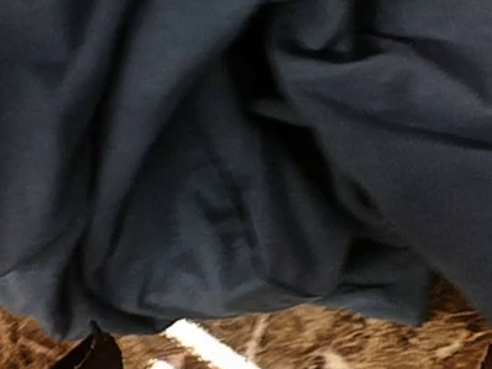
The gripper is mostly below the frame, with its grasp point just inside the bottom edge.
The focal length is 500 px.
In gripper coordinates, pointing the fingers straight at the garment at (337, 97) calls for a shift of 0.9 cm to the right and 3.3 cm up.
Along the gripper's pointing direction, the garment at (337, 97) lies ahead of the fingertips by 6.1 cm.
